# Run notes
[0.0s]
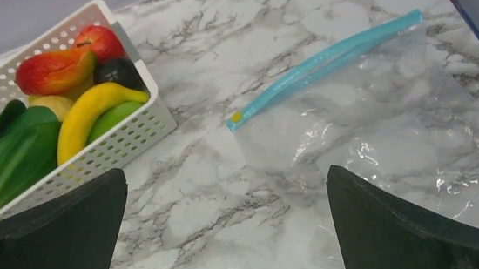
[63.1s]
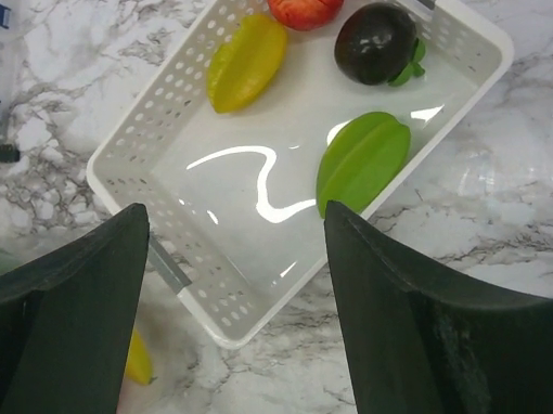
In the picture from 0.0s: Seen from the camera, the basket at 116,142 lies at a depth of 397 millimeters.
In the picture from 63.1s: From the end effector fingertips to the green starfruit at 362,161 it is 200 millimeters.
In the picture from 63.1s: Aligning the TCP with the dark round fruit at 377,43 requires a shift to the right.
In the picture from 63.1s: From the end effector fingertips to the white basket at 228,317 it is 224 millimeters.
